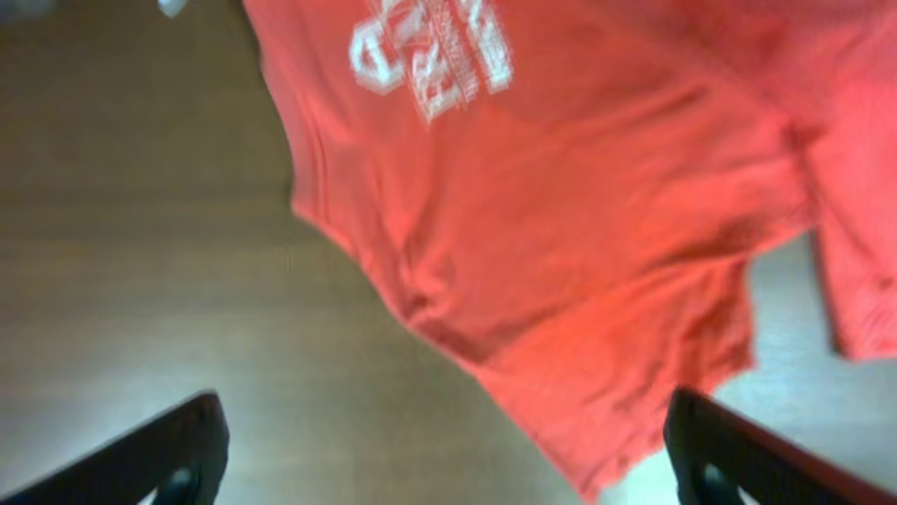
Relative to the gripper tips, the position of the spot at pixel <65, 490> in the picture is lower.
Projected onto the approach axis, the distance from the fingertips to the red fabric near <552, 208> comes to 9 inches.
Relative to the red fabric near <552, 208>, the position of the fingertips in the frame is lower.
